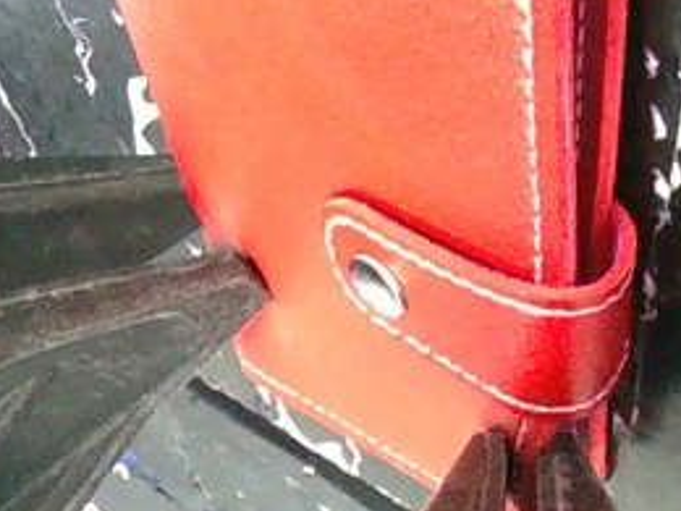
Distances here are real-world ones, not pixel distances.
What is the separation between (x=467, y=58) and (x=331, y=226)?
0.041 metres

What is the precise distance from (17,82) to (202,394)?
0.283 ft

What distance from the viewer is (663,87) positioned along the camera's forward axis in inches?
4.28

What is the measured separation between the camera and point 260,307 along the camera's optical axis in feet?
0.566

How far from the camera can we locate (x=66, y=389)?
0.157 meters

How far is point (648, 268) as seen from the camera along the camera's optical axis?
0.126 m

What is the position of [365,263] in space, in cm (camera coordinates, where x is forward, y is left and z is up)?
(13.2, -0.3, -0.1)

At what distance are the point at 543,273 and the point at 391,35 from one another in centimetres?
3.0

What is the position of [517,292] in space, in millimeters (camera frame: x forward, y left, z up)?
(113, -20, -4)

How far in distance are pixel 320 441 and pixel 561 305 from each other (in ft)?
0.399

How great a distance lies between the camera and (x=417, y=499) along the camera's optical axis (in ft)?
0.703

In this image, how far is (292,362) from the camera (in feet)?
0.584

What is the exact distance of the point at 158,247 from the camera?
0.613 feet

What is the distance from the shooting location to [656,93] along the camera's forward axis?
110 mm

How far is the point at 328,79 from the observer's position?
11.6 centimetres

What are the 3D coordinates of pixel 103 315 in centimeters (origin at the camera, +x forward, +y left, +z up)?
(15.2, 3.2, -0.9)

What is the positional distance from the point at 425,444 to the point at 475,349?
0.118 ft
